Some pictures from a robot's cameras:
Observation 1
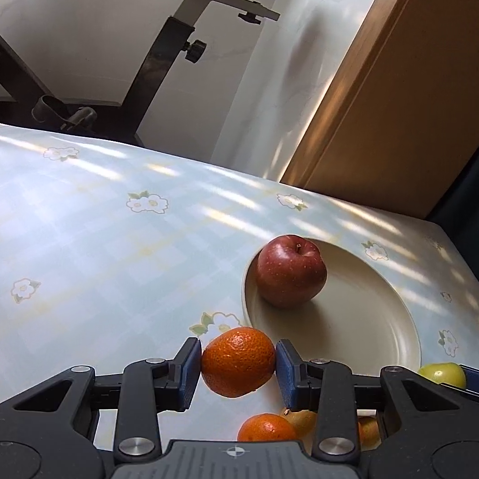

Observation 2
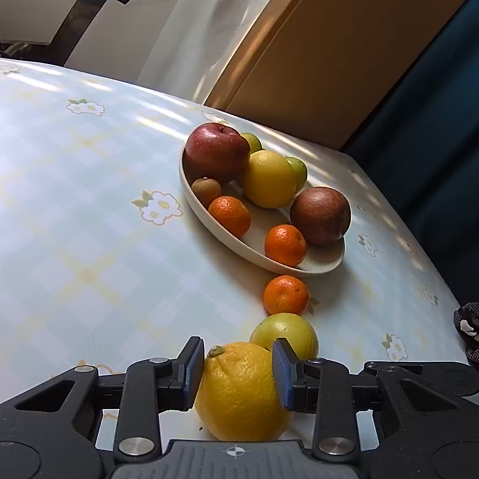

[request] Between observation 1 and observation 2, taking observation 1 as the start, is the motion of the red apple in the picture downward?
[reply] no
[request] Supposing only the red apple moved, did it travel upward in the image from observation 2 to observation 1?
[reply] no
